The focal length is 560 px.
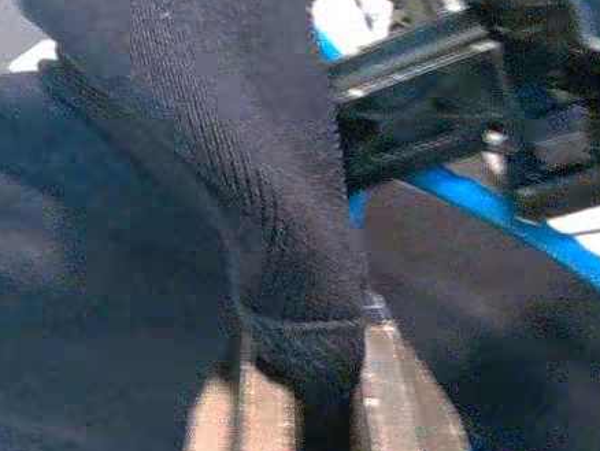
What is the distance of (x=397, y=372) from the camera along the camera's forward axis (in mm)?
74

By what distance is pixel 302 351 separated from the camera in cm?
7.3

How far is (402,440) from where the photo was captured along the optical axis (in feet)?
0.222

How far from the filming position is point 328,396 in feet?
0.241

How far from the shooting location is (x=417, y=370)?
7.7 cm

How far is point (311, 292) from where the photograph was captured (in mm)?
73

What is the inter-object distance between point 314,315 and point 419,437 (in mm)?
20

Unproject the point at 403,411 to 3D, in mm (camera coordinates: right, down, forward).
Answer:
(13, 23, 71)

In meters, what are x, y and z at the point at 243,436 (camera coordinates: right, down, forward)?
(-0.007, 0.025, 0.066)

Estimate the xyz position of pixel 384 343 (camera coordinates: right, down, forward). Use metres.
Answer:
(0.011, 0.016, 0.077)

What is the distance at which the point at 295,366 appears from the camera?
0.238 feet

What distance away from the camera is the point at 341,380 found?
0.242 feet

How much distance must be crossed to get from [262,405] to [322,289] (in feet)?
0.054

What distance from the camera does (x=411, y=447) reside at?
0.067 meters
